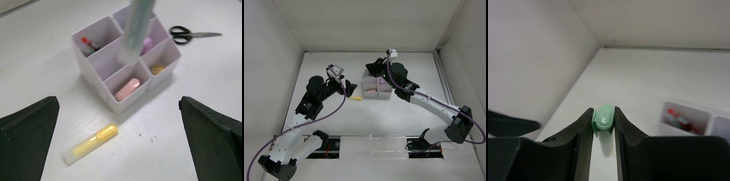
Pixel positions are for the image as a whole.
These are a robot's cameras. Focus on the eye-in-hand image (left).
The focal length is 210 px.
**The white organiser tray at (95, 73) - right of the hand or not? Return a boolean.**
false

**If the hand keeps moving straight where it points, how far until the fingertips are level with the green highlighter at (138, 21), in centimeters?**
Estimated 9.5 centimeters.

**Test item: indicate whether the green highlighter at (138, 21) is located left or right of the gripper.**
Should be right.

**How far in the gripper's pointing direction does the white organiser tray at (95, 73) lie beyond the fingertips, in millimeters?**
169 millimeters forward.

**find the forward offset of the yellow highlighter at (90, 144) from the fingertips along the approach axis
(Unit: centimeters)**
I'd say 7.4 centimeters.

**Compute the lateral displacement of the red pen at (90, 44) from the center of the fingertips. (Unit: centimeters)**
That's 6.6 centimeters to the left.

